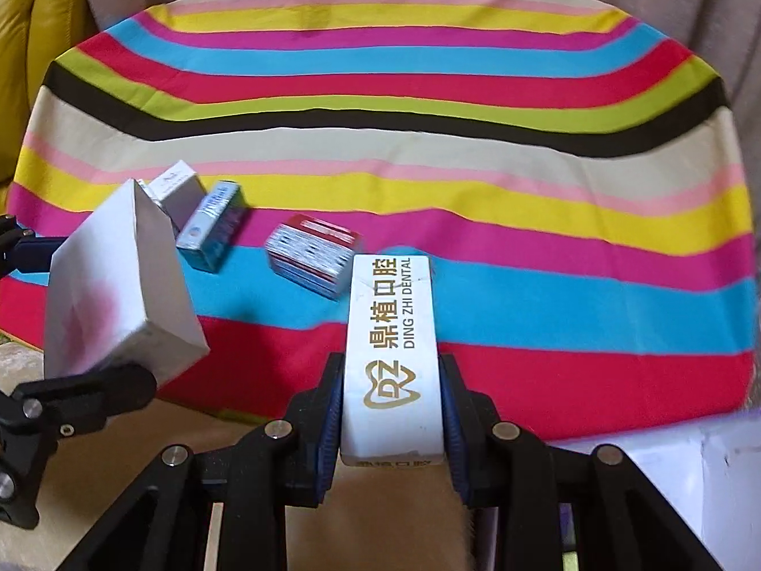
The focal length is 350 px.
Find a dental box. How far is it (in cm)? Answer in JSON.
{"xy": [391, 357], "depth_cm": 10.6}
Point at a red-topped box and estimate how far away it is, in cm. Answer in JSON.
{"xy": [313, 252], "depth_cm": 22.3}
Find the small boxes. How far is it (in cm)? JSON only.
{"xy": [211, 218], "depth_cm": 23.7}
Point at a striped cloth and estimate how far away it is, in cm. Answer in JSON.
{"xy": [452, 150], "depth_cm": 33.3}
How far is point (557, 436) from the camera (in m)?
0.179
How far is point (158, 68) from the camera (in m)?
0.386
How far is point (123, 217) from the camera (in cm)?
11.1
